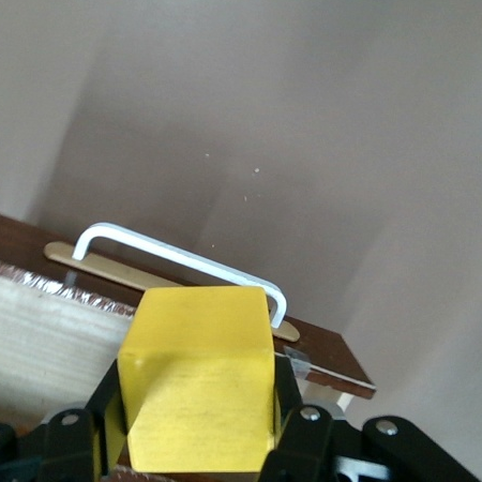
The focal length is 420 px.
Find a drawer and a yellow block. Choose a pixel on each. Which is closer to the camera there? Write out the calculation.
Drawer: pixel (44, 343), depth ≈ 35.2 cm
Yellow block: pixel (197, 381), depth ≈ 13.1 cm
Comparison: 13.1 < 35.2
Closer: yellow block
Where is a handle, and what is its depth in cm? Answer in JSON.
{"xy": [178, 256], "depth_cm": 30.6}
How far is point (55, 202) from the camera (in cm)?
43.6
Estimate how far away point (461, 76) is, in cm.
42.1
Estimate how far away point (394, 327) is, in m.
0.518
